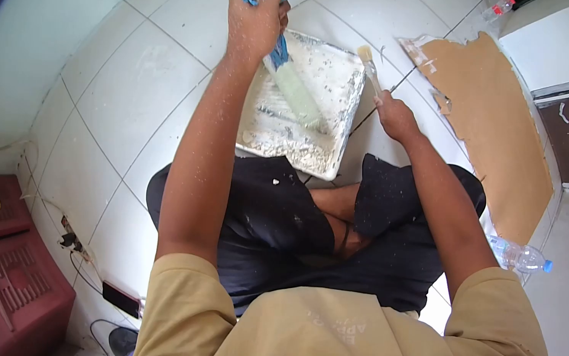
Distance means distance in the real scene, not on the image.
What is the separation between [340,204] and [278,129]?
0.780 feet

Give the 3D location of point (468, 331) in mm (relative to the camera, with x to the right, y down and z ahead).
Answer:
(196, 164, 154)

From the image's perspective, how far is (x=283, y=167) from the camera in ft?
1.585

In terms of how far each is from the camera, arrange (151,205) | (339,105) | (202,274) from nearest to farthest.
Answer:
(202,274) → (151,205) → (339,105)

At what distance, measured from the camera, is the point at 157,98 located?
57.3cm

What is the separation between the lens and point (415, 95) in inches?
23.61

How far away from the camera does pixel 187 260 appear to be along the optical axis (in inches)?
10.38

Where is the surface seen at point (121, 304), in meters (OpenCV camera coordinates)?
(-0.552, 0.394, 0.552)

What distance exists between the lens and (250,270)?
38.6 centimetres

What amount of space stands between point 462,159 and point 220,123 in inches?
28.86

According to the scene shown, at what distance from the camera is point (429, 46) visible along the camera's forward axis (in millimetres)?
600

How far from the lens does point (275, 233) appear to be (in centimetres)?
40.5

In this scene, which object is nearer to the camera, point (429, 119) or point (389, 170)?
point (389, 170)

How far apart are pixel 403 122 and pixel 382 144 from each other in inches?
5.51

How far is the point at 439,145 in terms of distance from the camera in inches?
24.07

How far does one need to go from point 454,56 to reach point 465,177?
0.527 meters

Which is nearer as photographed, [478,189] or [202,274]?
[202,274]

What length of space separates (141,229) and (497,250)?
1111mm

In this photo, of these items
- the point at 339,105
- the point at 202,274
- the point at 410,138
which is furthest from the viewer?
the point at 339,105

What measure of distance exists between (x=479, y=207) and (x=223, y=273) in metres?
0.543

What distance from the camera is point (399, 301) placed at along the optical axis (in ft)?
1.274

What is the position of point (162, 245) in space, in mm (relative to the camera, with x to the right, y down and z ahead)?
(-169, 87, 280)

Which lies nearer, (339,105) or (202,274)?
(202,274)
